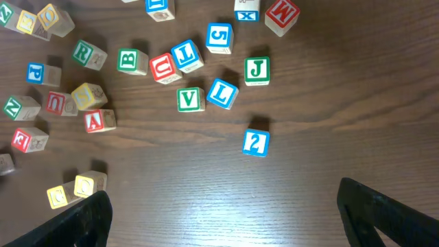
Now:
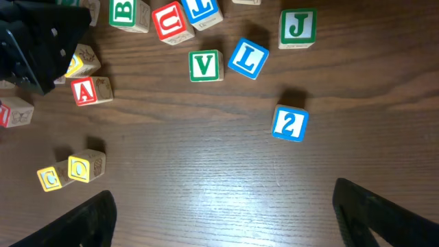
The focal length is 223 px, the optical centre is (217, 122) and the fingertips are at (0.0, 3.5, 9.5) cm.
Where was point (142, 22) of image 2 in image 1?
[142, 68]
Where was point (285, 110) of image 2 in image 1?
[251, 131]
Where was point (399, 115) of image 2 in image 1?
[342, 134]
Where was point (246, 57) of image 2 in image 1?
[220, 92]
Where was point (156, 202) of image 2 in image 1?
[149, 217]
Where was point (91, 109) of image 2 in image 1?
[97, 136]
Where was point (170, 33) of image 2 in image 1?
[163, 75]
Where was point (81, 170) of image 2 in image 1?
[86, 188]
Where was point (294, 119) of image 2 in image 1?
[258, 139]
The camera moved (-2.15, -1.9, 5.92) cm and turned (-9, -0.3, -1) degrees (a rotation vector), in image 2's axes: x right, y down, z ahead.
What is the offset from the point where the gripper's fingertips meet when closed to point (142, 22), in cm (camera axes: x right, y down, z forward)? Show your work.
Match in image 1: (142, 68)
Lens distortion: small
With the camera's turn undone = (142, 68) rotated by (9, 0.3, 1) degrees = (141, 28)
Shift in y = 28 - 22 = 6 px, too small to triangulate
Estimated depth ≈ 23.9 cm
Right of the camera = (x - centre x) × depth / focal length = (142 - 217) × 23.9 / 223 = -8.0 cm
Down from the camera = (y - centre y) × depth / focal length = (22 - 122) × 23.9 / 223 = -10.7 cm
Offset = (right, down, depth) - fingertips = (-8.0, -10.7, 23.9) - (0.0, 3.5, 9.5) = (-8.0, -14.2, 14.4) cm
Between the fingers? no
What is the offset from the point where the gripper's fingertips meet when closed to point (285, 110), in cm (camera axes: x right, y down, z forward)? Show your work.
Match in image 1: (251, 131)
Lens distortion: small
With the camera's turn undone = (251, 131) rotated by (9, 0.3, 1) degrees = (253, 96)
Shift in x = 253 - 285 = -32 px
Pixels from centre = 253 - 217 = 36 px
Depth = (focal length × move right - pixels from centre × move ahead) / shift = (223 × (-2.15) - 36 × 5.92) / (-32) = (-479.45 - 213.12) / (-32) = -692.57 / (-32) = 21.6 cm
Right of the camera = (x - centre x) × depth / focal length = (285 - 217) × 21.6 / 223 = 6.6 cm
Down from the camera = (y - centre y) × depth / focal length = (110 - 122) × 21.6 / 223 = -1.2 cm
Offset = (right, down, depth) - fingertips = (6.6, -1.2, 21.6) - (0.0, 3.5, 9.5) = (6.6, -4.7, 12.1) cm
Between the fingers? no
